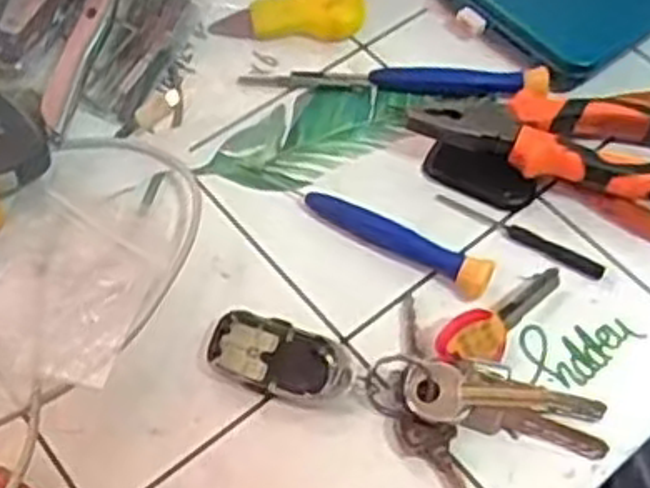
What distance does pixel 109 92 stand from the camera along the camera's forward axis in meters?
0.458

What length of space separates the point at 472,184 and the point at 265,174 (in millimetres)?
95

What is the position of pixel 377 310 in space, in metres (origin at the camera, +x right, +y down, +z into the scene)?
(0.022, 0.028, 0.414)

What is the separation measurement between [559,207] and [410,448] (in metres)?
0.138

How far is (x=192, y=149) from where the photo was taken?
1.459 feet

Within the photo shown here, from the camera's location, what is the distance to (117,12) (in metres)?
0.479

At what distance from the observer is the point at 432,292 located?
41.5 centimetres

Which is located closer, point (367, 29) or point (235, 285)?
point (235, 285)

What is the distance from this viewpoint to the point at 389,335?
407 millimetres

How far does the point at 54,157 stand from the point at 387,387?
0.179 meters

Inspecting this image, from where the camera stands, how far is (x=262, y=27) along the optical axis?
1.607ft

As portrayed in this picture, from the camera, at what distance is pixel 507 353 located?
1.316 ft

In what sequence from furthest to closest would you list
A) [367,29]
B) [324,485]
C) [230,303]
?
[367,29]
[230,303]
[324,485]

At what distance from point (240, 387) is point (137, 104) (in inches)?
5.88

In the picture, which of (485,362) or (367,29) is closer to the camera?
(485,362)

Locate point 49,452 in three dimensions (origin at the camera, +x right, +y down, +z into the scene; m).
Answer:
(-0.105, 0.079, 0.369)

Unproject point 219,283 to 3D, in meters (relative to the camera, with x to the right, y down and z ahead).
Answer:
(-0.046, 0.017, 0.416)

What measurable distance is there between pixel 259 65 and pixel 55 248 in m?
0.147

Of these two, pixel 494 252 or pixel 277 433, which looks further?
pixel 494 252

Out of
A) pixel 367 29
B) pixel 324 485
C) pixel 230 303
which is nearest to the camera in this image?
pixel 324 485

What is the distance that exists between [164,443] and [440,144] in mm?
178

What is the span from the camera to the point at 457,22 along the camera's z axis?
494 millimetres

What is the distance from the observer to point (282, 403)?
0.387 m
